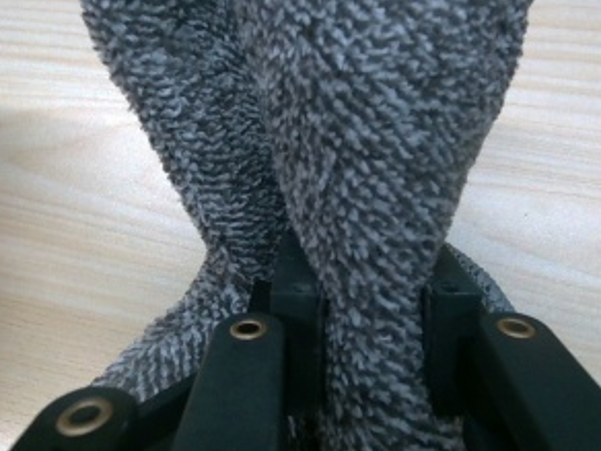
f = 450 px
Question: What is the distance between the camera and the grey cloth at column 344, row 106? Use centimeters. Tell me briefly.
Answer: It's roughly 6.7 centimeters from the lens.

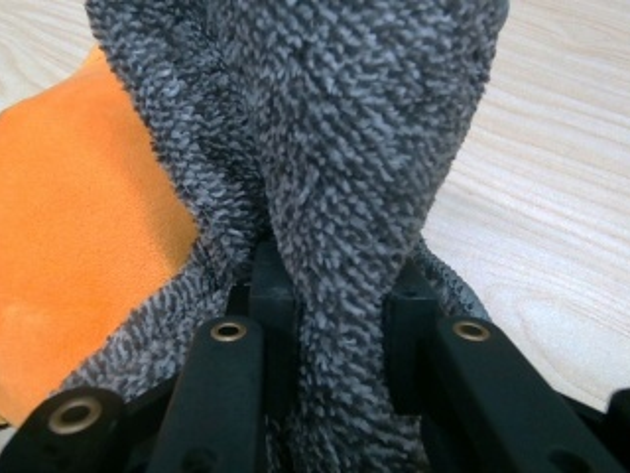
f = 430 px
Question: What is the distance between the camera and the orange plush at column 38, row 245? Use centimeters. Tell me briefly.
Answer: It's roughly 11.9 centimeters from the lens.

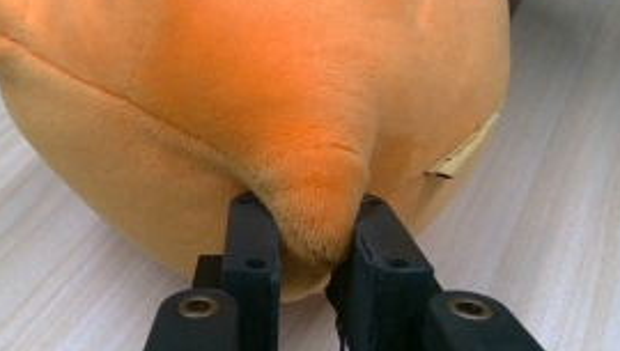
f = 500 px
Question: What is the distance between the camera and the small pale tag at column 460, row 147? Use centimeters. Tell me briefly.
Answer: It's roughly 12.3 centimeters from the lens.

